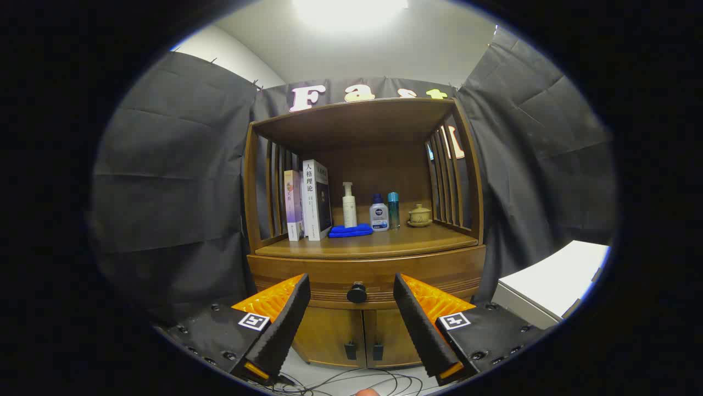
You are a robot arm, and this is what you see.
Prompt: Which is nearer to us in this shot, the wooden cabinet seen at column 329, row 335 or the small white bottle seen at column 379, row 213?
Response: wooden cabinet

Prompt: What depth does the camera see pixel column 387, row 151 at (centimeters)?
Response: 69.2

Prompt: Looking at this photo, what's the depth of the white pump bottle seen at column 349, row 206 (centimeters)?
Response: 59.6

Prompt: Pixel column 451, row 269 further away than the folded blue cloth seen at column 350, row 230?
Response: No.

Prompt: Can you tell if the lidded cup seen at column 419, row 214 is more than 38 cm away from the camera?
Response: Yes.

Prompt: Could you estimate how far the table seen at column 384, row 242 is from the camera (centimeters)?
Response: 43.0

